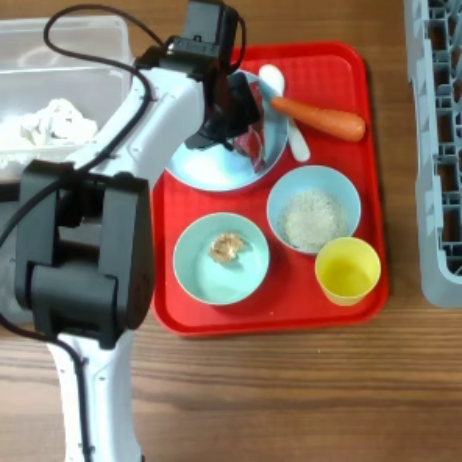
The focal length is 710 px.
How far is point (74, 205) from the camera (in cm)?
56.5
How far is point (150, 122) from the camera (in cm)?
60.8
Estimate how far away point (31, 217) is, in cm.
53.3
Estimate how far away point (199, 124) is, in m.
0.690
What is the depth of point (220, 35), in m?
0.768
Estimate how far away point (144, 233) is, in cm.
54.6
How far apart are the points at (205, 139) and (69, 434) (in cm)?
39.5
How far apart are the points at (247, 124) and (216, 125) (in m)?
0.054
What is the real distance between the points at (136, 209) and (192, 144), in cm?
37.2
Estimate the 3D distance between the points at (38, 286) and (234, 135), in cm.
40.5
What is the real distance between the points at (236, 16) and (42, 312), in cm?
40.1
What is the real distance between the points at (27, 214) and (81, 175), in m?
0.049
